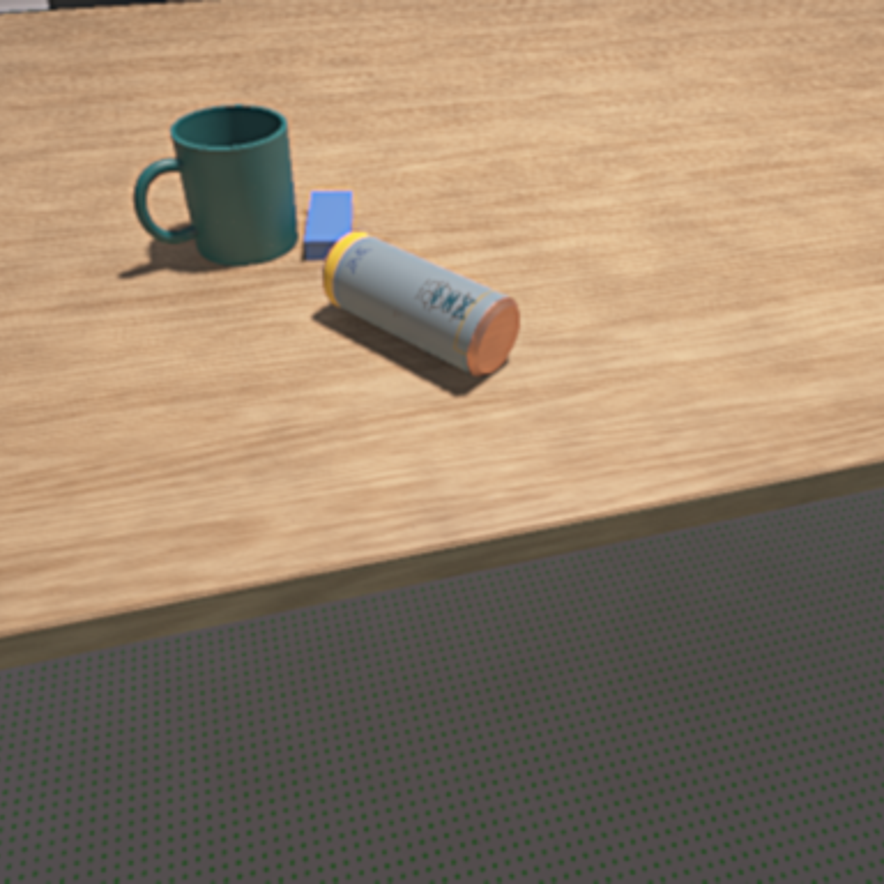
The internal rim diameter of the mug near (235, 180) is 7.7 centimeters.
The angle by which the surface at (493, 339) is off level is 89 deg.
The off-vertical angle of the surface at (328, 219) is 90 deg.
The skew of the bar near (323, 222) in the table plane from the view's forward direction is 5 deg.
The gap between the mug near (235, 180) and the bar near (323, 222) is 0.8 centimeters.
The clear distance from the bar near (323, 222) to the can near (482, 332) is 4.1 centimeters.
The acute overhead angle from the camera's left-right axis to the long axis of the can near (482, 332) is 39 deg.
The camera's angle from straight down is 47 deg.
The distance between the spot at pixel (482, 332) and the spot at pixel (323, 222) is 21.7 centimeters.
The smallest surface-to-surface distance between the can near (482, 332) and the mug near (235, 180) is 7.9 centimeters.
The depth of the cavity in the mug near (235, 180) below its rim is 8.4 centimeters.
